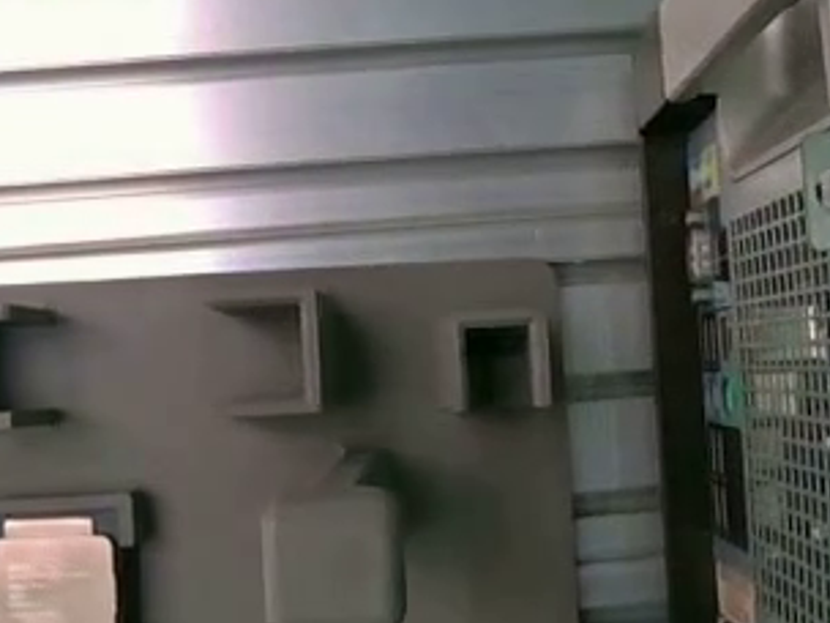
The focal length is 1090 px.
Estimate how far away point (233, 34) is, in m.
0.373
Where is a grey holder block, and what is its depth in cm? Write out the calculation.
Location: (495, 359)
Endpoints: (440, 362), (550, 362)
Size in pixels = 550 - 440 = 110 px
Actual size ≈ 3.3 cm
Distance from the camera = focal length · actual size / size in pixels = 1090 · 3.3 / 110 = 32.7 cm
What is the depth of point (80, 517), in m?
0.350
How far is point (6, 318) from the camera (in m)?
0.326
